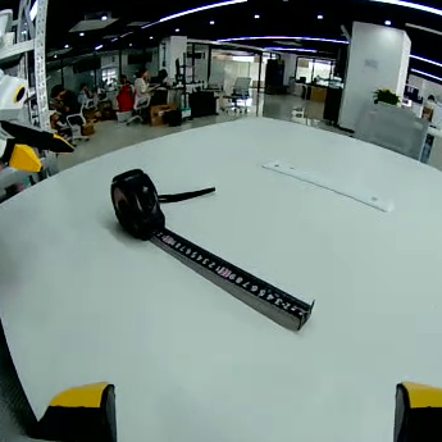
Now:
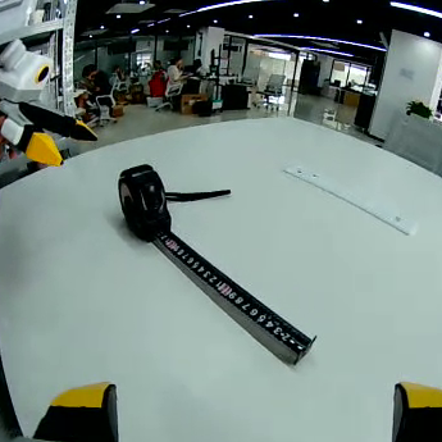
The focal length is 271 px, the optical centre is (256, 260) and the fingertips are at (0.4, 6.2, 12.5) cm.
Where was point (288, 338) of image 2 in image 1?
[289, 307]
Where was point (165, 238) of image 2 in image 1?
[161, 235]
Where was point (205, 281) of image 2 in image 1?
[205, 267]
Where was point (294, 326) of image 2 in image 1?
[292, 297]
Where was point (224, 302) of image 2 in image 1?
[225, 283]
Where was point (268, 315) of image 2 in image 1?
[268, 289]
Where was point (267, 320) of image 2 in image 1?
[267, 294]
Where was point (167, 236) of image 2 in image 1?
[162, 233]
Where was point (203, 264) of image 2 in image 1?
[200, 253]
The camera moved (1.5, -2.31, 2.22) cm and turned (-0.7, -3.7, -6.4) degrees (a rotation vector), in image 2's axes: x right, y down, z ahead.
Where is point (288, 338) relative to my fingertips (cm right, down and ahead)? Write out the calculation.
Match in image 1: (289, 307)
Lens distortion: too large to triangulate
Estimated depth ≈ 23.0 cm
Right of the camera ≈ 2.8 cm
Down from the camera ≈ 6.9 cm
Offset = (right, down, depth) − fingertips = (2.8, 6.9, 23.0) − (0.4, 6.2, 12.5) = (2.4, 0.7, 10.5) cm
If I closed now, would that point be between the fingertips? no
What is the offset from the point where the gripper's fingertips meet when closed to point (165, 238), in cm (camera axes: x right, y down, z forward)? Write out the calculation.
Match in image 1: (161, 235)
Lens distortion: too large to triangulate
Estimated depth ≈ 32.8 cm
Right of the camera ≈ -11.4 cm
Down from the camera ≈ -2.7 cm
Offset = (right, down, depth) − fingertips = (-11.4, -2.7, 32.8) − (0.4, 6.2, 12.5) = (-11.8, -8.9, 20.3) cm
If I closed now, would that point be between the fingertips? no
